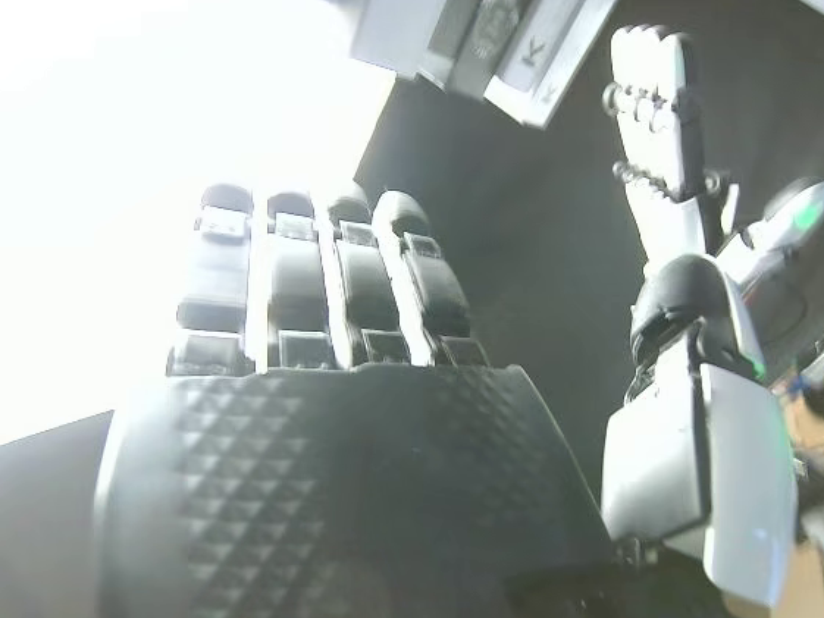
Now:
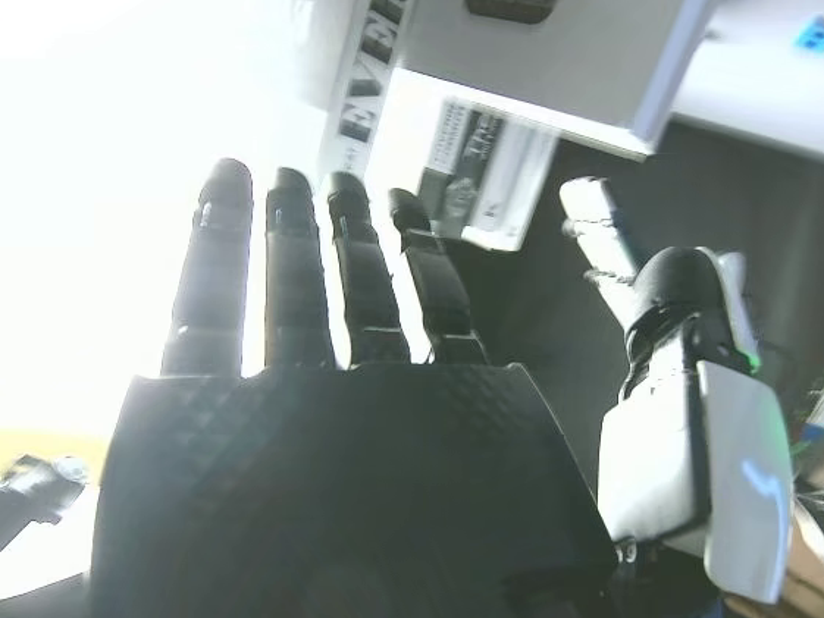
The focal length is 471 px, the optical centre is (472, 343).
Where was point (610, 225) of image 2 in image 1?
[666, 107]
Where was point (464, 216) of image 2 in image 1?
[495, 59]
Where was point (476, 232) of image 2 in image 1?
[505, 91]
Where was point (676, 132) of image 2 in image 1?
out of view
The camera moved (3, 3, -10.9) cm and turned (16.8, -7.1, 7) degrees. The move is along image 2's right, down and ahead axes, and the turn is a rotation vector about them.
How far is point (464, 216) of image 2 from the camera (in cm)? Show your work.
In image 1: (495, 59)
Lens distortion: small
Corrected for the turn = (495, 59) rotated by (-16.8, 7.1, -7) degrees = (525, 217)
Parallax in x = 525 - 464 = 61 px
Pixels from centre = 525 - 472 = 53 px
Depth = (focal length * move right - pixels from centre * move ahead) / parallax = (471 * 3 - 53 * (-10.9)) / 61 = (1413 - (-577.7)) / 61 = 1990.7 / 61 = 32.6 cm
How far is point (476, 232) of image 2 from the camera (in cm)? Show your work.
In image 1: (505, 91)
Lens distortion: small
Corrected for the turn = (505, 91) rotated by (-16.8, 7.1, -7) degrees = (538, 241)
Parallax in x = 538 - 476 = 62 px
Pixels from centre = 538 - 472 = 66 px
Depth = (focal length * move right - pixels from centre * move ahead) / parallax = (471 * 3 - 66 * (-10.9)) / 62 = (1413 - (-719.4)) / 62 = 2132.4 / 62 = 34.4 cm
